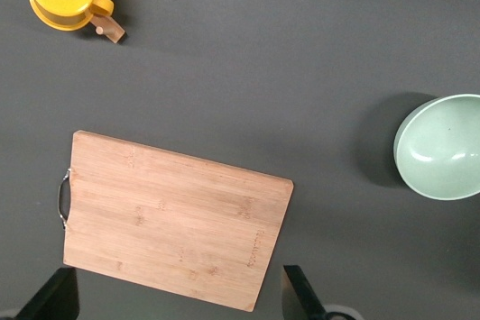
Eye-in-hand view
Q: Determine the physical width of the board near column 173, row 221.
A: About 32.5 centimeters across.
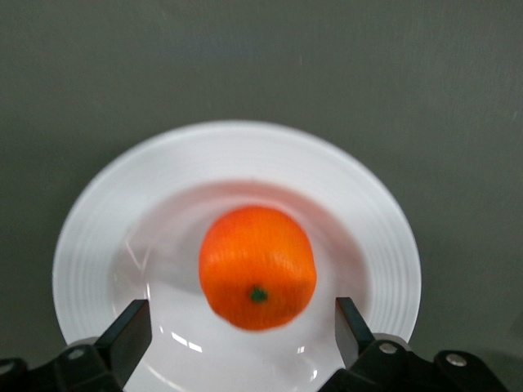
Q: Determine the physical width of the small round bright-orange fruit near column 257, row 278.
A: About 6.3 centimeters across.
